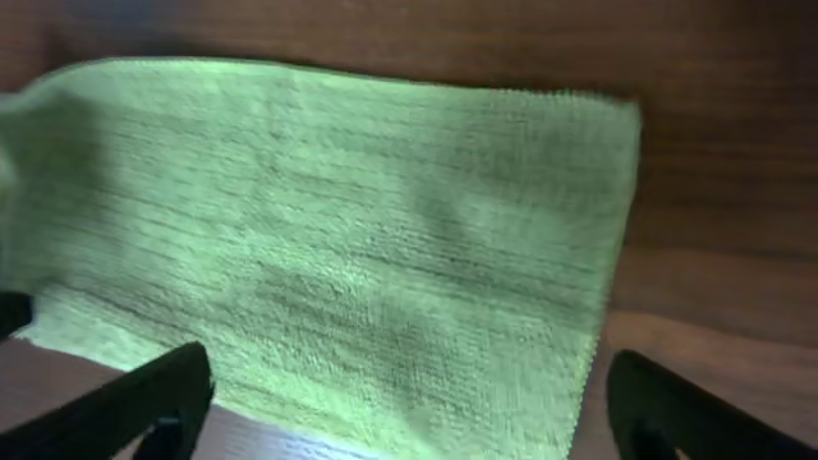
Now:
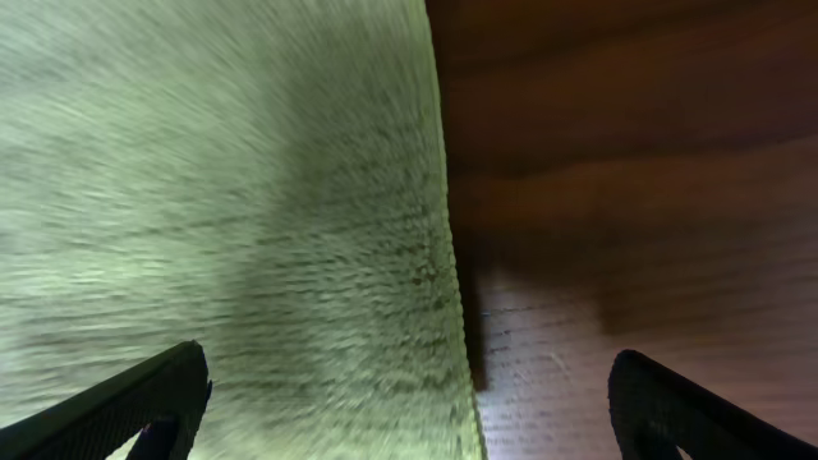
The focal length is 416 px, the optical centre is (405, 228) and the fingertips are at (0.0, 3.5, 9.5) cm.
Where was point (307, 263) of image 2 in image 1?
[478, 325]
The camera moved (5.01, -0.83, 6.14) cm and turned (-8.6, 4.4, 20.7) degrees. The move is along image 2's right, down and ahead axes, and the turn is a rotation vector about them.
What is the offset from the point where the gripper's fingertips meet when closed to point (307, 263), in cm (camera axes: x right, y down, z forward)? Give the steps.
Match in image 1: (478, 325)
Lens distortion: small
With the camera's turn undone = (478, 325) rotated by (8.6, -4.4, -20.7) degrees = (463, 236)
Shift in x = 463 − 307 = 156 px
Pixels from centre = 463 − 405 = 58 px
Depth = (focal length × move right − pixels from centre × move ahead) / shift = (416 × 5.01 − 58 × 6.14) / 156 = (2084.16 − 356.12) / 156 = 1728.04 / 156 = 11.1 cm
Right of the camera = (x − centre x) × depth / focal length = (307 − 405) × 11.1 / 416 = -2.6 cm
Down from the camera = (y − centre y) × depth / focal length = (263 − 228) × 11.1 / 416 = 0.9 cm
From the fingertips = (right, down, depth) − fingertips = (-2.6, 0.9, 11.1) − (0.0, 3.5, 9.5) = (-2.6, -2.6, 1.6) cm
Is that point where the fingertips would close? no
